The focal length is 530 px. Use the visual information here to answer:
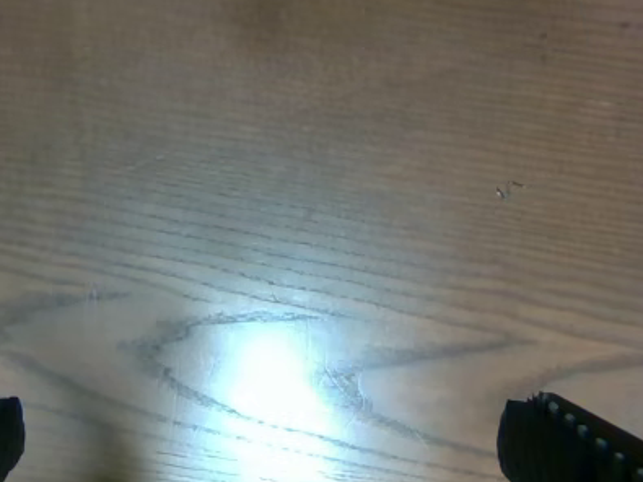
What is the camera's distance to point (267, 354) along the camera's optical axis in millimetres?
292

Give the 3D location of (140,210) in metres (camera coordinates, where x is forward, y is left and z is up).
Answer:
(0.264, 0.093, 0.015)

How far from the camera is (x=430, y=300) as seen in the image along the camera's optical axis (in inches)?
11.45

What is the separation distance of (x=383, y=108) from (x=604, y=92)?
0.11 metres

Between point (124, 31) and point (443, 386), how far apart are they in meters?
0.25

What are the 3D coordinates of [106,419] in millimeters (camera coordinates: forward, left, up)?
(296, 125, -104)

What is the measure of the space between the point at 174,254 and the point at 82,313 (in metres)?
0.06

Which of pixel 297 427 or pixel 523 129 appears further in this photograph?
pixel 297 427

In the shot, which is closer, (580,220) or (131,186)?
(131,186)

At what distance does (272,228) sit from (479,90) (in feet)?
0.40

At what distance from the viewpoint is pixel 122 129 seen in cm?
25.2

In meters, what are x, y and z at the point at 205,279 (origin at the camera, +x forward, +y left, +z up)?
(0.277, 0.062, -0.020)

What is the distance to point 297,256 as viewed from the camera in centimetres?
27.8

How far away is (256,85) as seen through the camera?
0.827 ft

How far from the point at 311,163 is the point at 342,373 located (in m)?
0.12

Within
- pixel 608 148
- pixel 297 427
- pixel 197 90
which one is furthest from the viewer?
pixel 297 427

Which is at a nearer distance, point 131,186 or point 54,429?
point 131,186

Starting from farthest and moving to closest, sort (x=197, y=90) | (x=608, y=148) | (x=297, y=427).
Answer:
1. (x=297, y=427)
2. (x=608, y=148)
3. (x=197, y=90)

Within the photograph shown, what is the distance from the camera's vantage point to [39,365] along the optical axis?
0.929 feet

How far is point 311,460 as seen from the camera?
0.31 metres

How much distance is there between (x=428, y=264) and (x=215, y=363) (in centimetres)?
12.8

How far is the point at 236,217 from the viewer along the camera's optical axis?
26.9 cm

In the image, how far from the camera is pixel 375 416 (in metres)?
0.31
